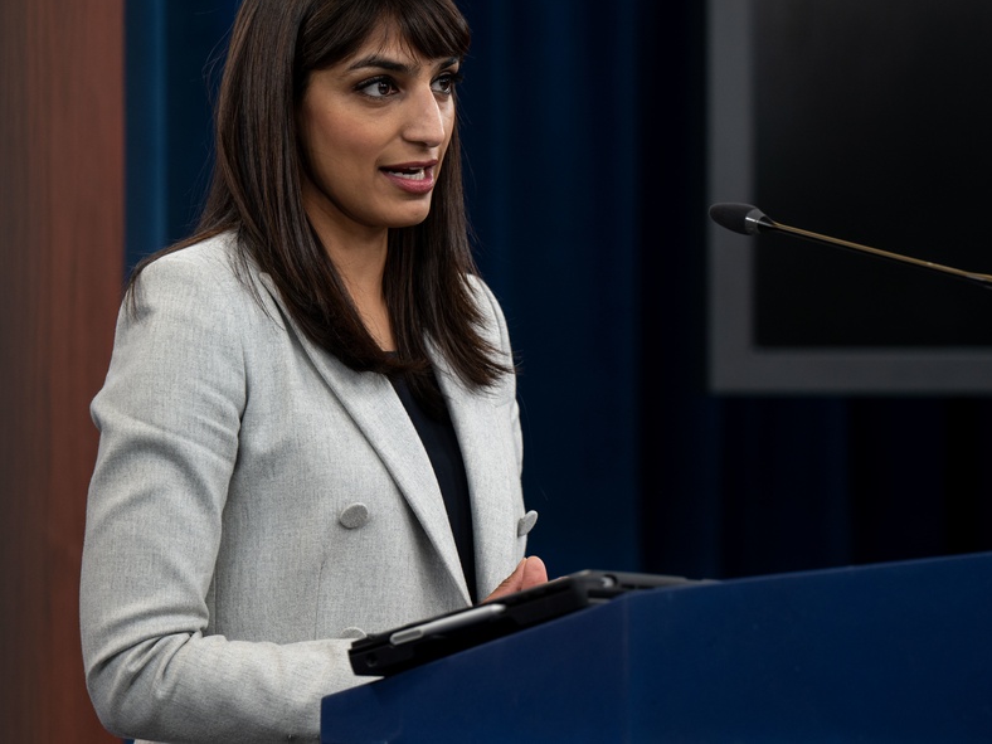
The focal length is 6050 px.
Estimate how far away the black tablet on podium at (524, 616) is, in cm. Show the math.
Edge pixels: (351, 670), (668, 576)
Real size ≈ 23.4 cm
Size in pixels = √((668 - 351)² + (670 - 576)²) = 331 px
Depth = focal length · real size / size in pixels = 6050 · 23.4 / 331 = 427.7 cm
